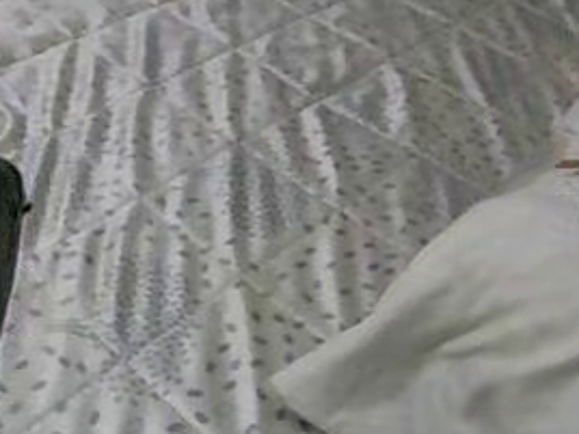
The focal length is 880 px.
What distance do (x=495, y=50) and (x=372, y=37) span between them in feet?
0.364

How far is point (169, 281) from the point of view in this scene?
1.814 feet

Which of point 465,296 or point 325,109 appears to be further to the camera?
point 325,109

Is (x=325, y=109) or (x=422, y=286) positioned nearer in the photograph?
(x=422, y=286)

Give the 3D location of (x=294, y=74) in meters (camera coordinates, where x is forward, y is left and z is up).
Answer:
(0.728, -0.004, 0.119)

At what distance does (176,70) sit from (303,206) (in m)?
0.180

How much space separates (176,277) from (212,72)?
0.738ft

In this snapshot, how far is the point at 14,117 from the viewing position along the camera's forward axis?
0.649m

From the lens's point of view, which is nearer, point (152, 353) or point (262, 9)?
point (152, 353)

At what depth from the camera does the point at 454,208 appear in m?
0.634

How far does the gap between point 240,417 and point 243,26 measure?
0.393 metres

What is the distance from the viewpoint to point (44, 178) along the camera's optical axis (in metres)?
0.607

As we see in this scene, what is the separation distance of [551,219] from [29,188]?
343mm

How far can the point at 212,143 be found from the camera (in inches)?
25.70

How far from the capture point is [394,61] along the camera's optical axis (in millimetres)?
757

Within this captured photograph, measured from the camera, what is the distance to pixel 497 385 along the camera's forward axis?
1.446 feet

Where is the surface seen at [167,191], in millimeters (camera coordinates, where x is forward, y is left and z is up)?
(611, 86, 18)

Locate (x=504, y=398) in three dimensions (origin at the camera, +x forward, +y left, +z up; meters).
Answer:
(0.439, -0.102, -0.086)

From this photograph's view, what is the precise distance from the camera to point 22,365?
49.9 centimetres

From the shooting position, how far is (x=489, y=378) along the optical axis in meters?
0.443

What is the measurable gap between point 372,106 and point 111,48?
0.224 m
